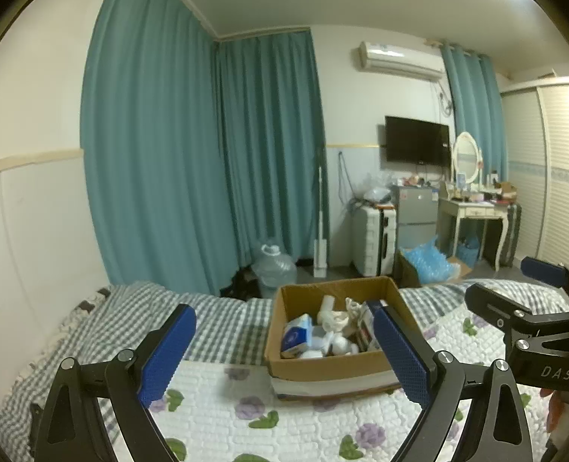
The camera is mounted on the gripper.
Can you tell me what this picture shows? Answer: A black robotic gripper reaches over a bed with a floral cover, where an open box of mixed items sits in a room with teal curtains.
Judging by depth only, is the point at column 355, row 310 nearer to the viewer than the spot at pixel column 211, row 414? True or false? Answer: False
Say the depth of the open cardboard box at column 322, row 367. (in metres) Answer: 0.249 m
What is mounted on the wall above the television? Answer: An air conditioner
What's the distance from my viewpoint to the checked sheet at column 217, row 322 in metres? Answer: 0.477 m
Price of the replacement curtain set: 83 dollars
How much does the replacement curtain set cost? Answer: 83 dollars
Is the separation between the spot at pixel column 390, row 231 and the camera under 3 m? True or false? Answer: True
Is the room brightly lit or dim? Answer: Brightly lit
